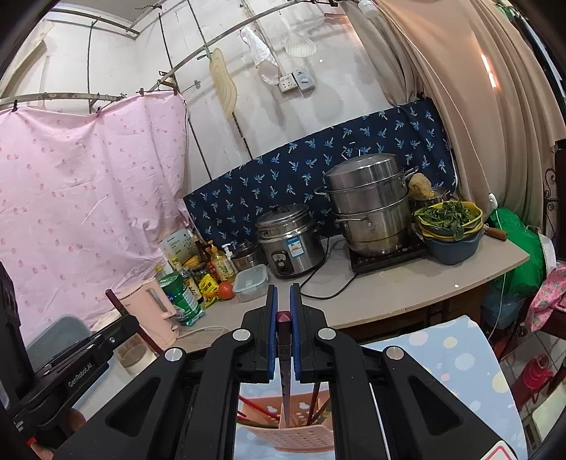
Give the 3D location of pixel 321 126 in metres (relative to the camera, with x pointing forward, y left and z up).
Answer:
(1.014, -0.188, 0.572)

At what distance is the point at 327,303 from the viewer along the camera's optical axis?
0.662m

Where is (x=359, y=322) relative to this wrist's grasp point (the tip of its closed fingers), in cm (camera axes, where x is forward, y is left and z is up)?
(40.6, -20.1, -19.1)

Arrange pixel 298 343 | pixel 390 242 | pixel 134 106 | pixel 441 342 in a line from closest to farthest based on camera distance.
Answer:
pixel 298 343 → pixel 441 342 → pixel 390 242 → pixel 134 106

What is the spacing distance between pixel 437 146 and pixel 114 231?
1.443 metres

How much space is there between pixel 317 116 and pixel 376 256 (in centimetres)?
76.0

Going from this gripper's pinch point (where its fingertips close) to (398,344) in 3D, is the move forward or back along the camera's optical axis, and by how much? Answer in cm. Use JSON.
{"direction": "forward", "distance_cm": 29.9}

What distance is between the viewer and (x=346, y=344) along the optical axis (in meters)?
0.071

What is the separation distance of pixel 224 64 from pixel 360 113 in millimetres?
711

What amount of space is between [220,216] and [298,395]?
106.5 cm

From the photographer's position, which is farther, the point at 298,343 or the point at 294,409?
the point at 294,409

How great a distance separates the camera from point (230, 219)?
120.0 cm

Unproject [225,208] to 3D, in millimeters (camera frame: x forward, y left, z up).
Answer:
(1169, 323, 161)

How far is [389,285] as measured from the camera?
61.4 centimetres

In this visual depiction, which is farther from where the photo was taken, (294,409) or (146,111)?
(146,111)

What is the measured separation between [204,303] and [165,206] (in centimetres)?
54.9

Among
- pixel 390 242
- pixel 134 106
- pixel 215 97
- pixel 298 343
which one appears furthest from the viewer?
pixel 215 97

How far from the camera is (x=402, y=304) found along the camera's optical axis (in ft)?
1.681

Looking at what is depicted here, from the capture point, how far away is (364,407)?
0.043 metres

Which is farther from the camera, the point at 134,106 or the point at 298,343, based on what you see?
the point at 134,106

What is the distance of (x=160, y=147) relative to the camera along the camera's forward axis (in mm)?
979

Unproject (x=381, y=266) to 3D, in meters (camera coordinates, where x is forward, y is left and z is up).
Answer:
(0.699, -0.334, -0.100)

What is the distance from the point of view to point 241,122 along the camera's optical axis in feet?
3.537

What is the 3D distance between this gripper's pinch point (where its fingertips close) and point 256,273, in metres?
0.802

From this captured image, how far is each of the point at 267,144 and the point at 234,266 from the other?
0.671 metres

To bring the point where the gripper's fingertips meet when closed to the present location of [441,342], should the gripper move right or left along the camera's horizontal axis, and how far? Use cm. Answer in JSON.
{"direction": "right", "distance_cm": 35.9}

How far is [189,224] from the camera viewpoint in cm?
124.4
